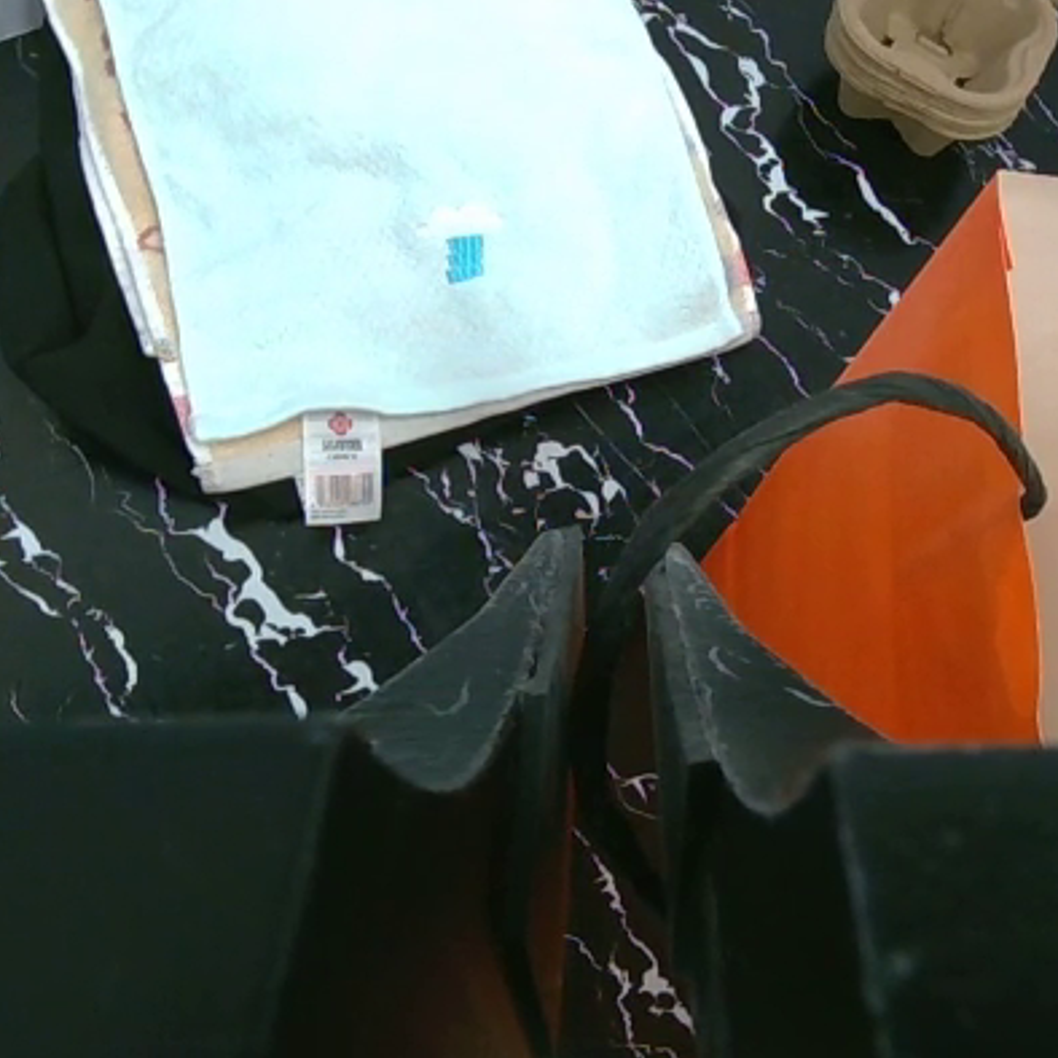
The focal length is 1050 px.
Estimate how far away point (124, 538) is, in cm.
40.7
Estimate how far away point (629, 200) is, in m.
0.47
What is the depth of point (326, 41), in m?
0.45
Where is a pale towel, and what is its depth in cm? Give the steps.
Location: (390, 57)
Endpoints: (149, 177), (659, 60)
Apparent size = √((659 − 149)² + (177 − 60)²) = 523 px
Real size ≈ 23.1 cm
Depth = focal length × real size ÷ apparent size = 1050 × 23.1 ÷ 523 = 46.4 cm
